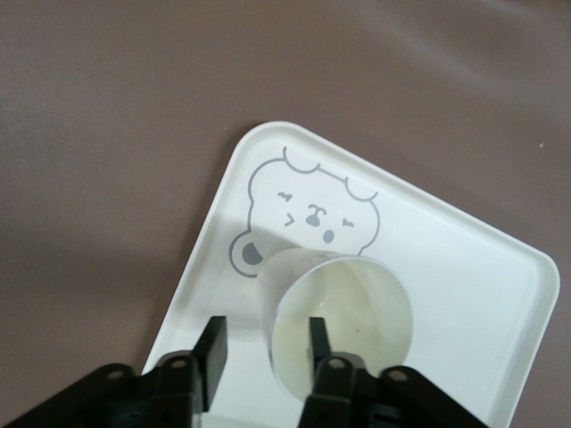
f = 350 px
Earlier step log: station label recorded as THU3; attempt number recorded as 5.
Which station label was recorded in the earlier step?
The station label recorded was THU3.
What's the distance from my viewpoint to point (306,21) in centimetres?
23.1
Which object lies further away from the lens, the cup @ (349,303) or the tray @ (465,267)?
tray
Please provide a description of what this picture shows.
The picture shows a robotic gripper positioned near a pale, round, open-topped object and a cartoon animal drawing, with a brown surface in the background.
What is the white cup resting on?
A white tray
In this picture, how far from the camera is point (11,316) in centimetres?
19.6
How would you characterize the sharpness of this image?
The image is somewhat soft and lacks fine detail.
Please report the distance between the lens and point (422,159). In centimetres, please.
26.4
